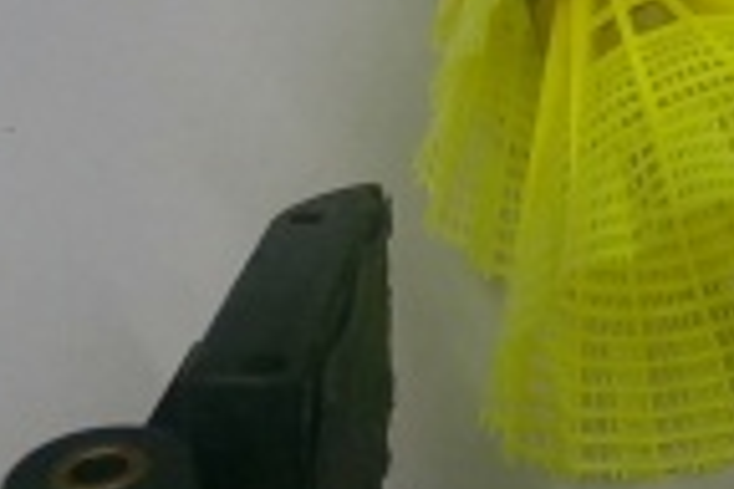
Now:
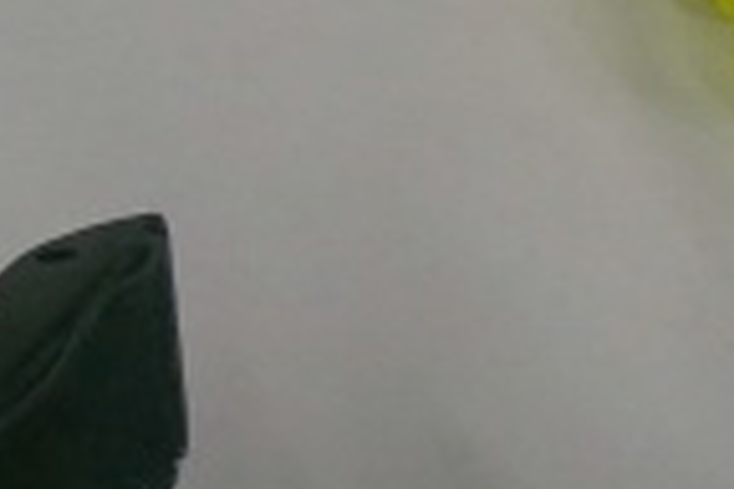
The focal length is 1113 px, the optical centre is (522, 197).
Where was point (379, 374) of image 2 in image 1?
out of view
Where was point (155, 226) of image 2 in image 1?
on the gripper
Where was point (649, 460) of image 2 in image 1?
out of view
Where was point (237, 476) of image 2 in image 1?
out of view
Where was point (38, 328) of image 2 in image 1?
on the gripper
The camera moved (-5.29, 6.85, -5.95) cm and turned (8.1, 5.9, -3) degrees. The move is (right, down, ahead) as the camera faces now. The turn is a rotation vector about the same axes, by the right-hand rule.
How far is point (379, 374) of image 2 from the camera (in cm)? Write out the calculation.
Match in image 1: out of view, so can't triangulate
Depth ≈ 14.4 cm
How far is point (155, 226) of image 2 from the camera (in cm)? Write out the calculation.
Match in image 1: it moves with the camera, so can't triangulate
Depth ≈ 8.9 cm
